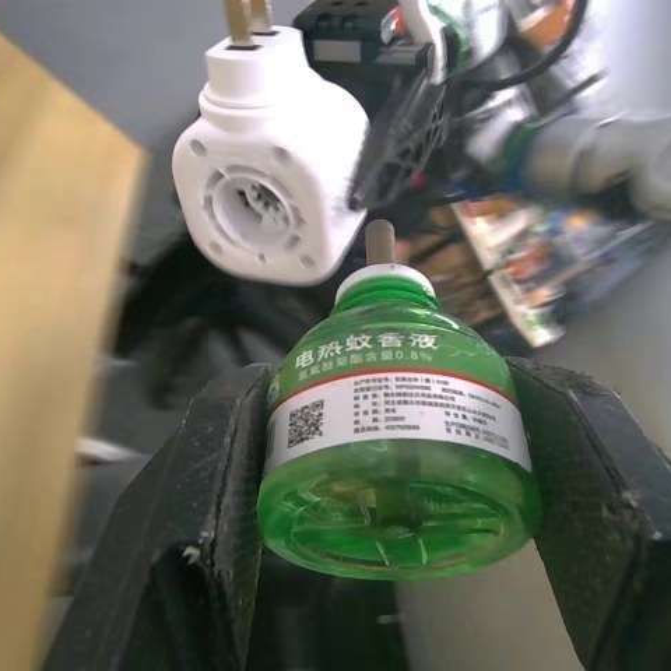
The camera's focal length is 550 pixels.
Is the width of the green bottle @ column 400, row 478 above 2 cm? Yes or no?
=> Yes.
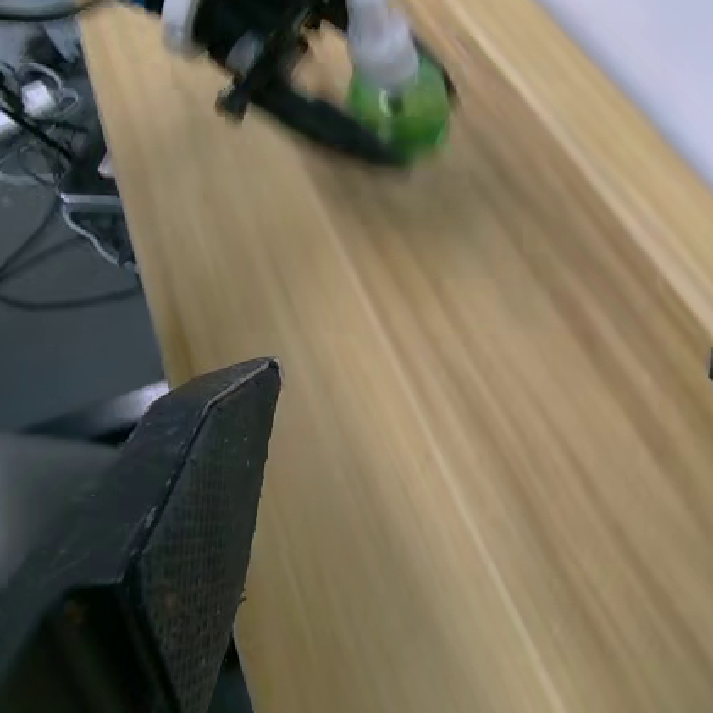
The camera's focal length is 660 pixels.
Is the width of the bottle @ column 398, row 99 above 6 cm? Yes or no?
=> No.
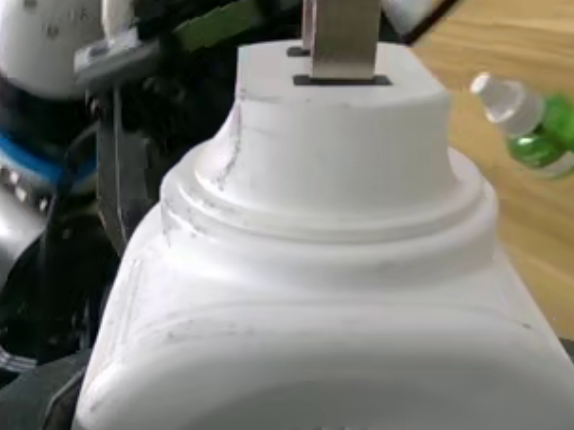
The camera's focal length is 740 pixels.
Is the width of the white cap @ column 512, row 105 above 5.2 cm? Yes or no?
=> No.
